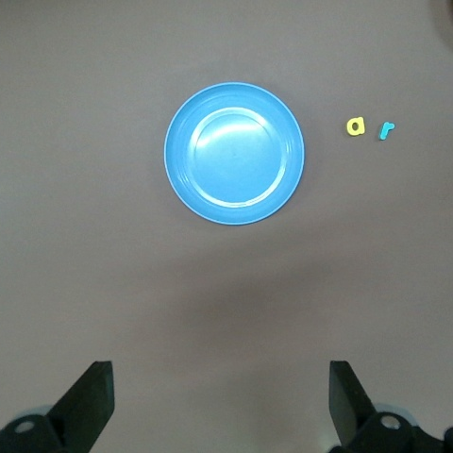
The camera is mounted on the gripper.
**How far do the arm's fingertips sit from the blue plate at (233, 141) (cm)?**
Something like 41.0 cm.

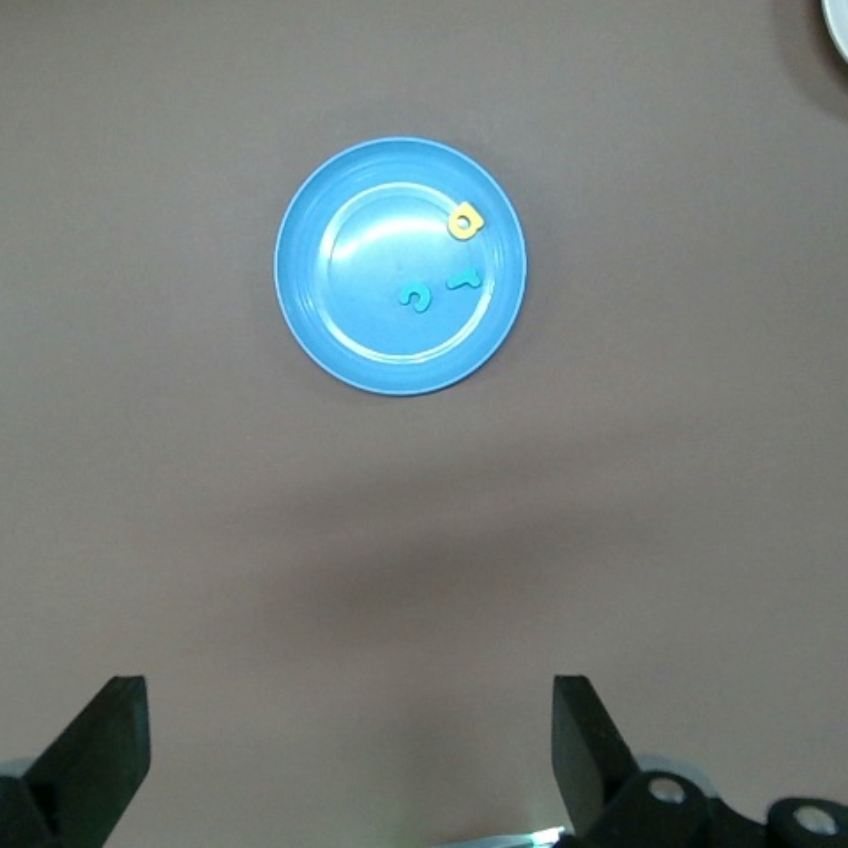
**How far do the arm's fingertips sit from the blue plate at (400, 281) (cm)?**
Something like 43.0 cm.

